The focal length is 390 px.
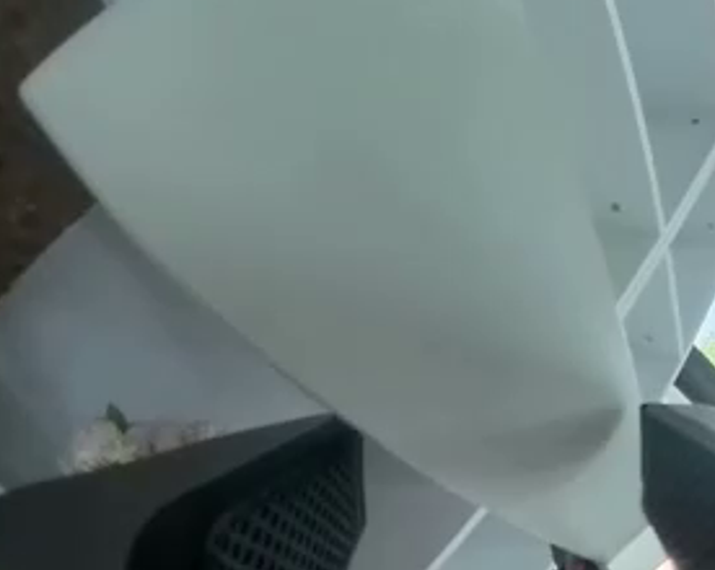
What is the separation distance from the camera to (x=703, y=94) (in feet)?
1.297

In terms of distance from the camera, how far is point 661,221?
0.341 m

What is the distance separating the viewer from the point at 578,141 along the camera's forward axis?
13.90 inches

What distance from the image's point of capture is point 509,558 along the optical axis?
1.606ft

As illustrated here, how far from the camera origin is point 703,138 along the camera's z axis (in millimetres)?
394

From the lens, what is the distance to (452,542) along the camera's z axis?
32.0 cm

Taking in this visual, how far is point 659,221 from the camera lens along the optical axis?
337 mm

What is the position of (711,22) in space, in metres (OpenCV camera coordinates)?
(0.471, -0.361, 0.311)

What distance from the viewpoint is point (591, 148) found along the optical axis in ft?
1.130

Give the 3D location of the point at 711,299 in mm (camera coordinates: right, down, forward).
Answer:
(596, 54, 500)

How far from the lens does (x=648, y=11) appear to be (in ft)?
1.242
